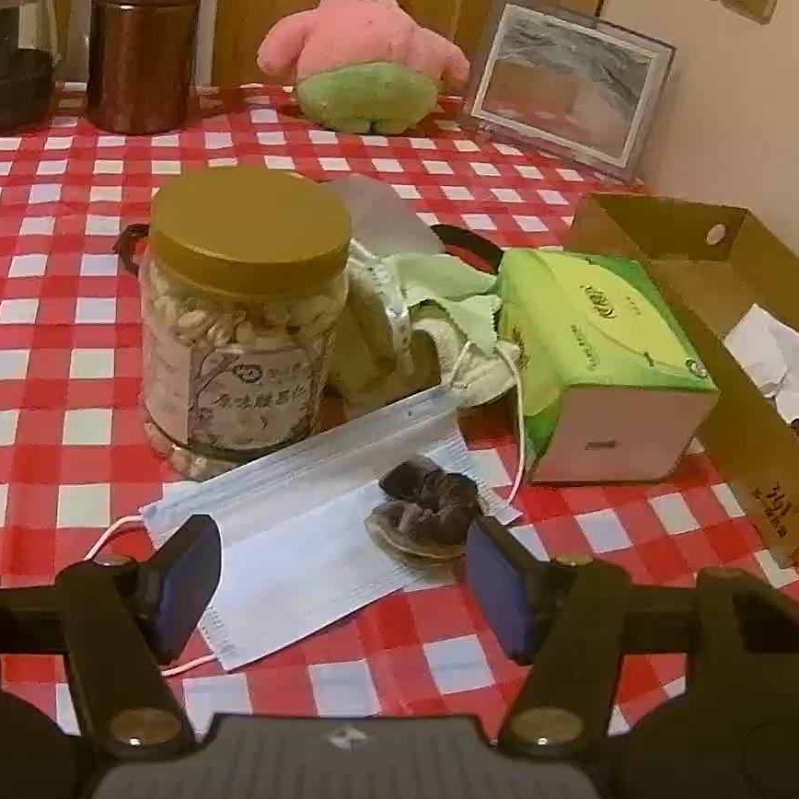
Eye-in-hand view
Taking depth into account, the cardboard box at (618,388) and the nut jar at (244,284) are 19.2 cm apart.
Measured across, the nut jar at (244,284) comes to 9.5 cm.
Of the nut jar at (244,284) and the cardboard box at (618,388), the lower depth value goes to the nut jar.
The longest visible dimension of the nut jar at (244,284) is 14.3 cm.
